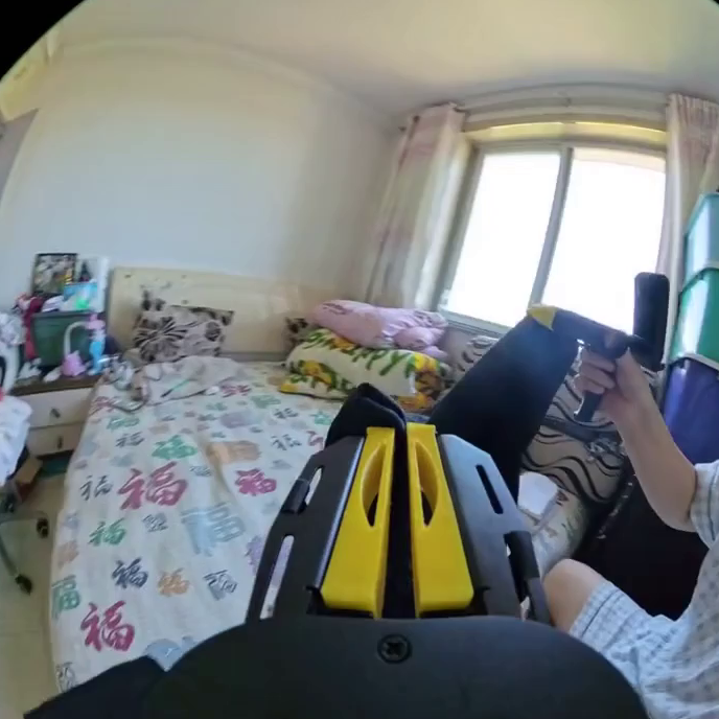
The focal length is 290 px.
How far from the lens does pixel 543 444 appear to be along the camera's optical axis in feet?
3.96

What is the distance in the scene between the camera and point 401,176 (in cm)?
245.7

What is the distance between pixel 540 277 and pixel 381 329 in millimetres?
1193

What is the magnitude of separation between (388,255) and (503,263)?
96.2 cm

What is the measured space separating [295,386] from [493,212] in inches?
79.51

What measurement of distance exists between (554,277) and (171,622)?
8.123ft

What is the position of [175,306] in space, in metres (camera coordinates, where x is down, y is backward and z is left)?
(-0.405, -1.825, 1.263)

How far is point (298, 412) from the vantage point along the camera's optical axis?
1.47m

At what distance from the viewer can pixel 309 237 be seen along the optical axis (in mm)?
2531

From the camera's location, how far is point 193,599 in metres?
0.41

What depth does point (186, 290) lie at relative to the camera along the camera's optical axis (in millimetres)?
1968

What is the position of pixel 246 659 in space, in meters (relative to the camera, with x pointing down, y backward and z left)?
(0.054, -0.034, 0.025)

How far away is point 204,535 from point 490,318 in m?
2.18

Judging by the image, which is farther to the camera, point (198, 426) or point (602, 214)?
point (602, 214)

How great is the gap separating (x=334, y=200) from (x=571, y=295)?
2.12 meters

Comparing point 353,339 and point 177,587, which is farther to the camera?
point 353,339

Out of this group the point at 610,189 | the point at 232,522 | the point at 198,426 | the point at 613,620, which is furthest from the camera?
the point at 610,189

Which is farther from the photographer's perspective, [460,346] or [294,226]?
[294,226]

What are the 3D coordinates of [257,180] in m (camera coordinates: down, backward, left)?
(-1.482, -2.149, 0.854)

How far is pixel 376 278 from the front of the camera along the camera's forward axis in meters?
2.57

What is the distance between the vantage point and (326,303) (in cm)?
229.9

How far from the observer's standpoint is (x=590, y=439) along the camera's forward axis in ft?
3.54

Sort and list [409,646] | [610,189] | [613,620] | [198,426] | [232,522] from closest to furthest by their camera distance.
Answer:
[409,646] < [613,620] < [232,522] < [198,426] < [610,189]
